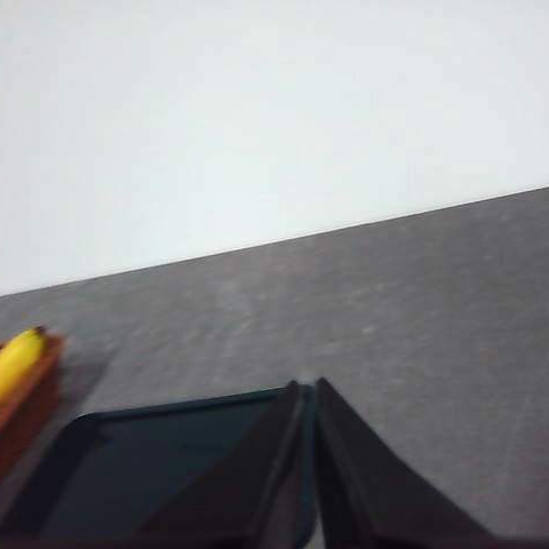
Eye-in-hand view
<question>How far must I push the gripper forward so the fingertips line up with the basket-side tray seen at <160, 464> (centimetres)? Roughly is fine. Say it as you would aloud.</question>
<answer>Twenty-five centimetres.</answer>
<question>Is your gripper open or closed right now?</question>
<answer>My gripper is almost closed, with only a small gap between the fingertips.</answer>
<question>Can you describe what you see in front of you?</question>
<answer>I see a grey surface in front of a plain white background, with a dark tray near my gripper and, at the left edge, an orange-brown container holding something yellow that looks like a banana.</answer>
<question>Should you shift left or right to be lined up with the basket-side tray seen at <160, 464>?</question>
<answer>Left.</answer>
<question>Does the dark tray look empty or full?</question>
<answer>Empty, as far as I can see.</answer>
